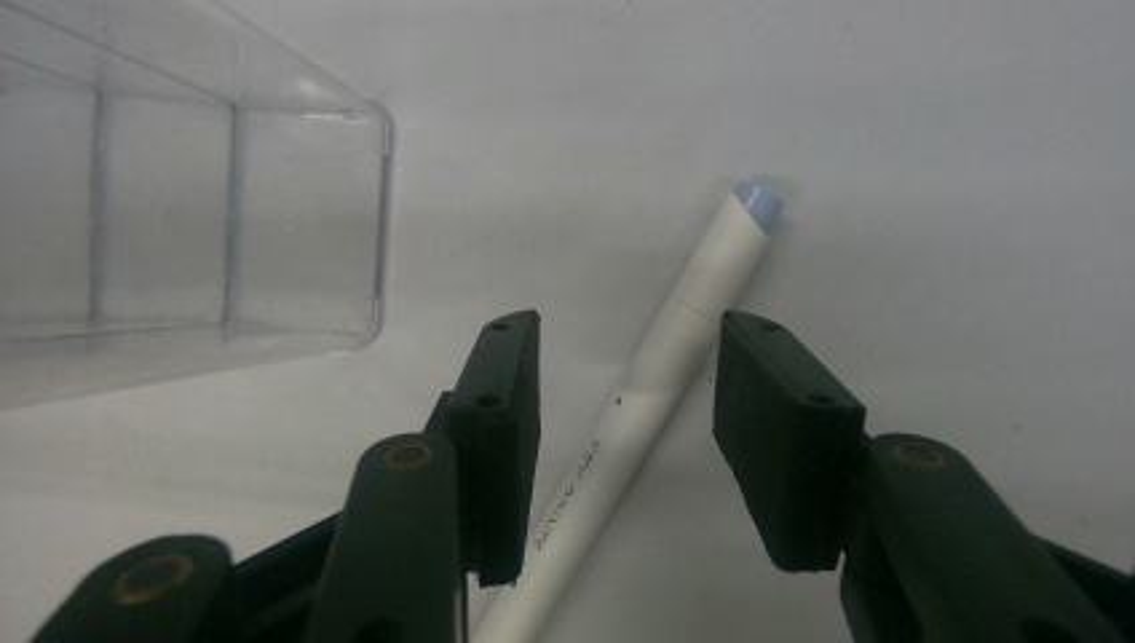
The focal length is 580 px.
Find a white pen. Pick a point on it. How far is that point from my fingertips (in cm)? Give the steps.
Where the fingertips would meet: at (613, 355), depth ≈ 11.2 cm
White pen: at (643, 403), depth ≈ 12.1 cm
Ahead = object depth − fingertip depth = 12.1 − 11.2 = 0.9 cm
Right of the fingertips ≈ 0.7 cm
Down from the fingertips ≈ 1.0 cm
Straight-line distance = √(ahead² + right² + down²) = √(0.9² + 0.7² + 1.0²) = 1.5 cm
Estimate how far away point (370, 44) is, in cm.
14.1
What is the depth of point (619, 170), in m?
0.131
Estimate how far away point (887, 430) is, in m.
0.122
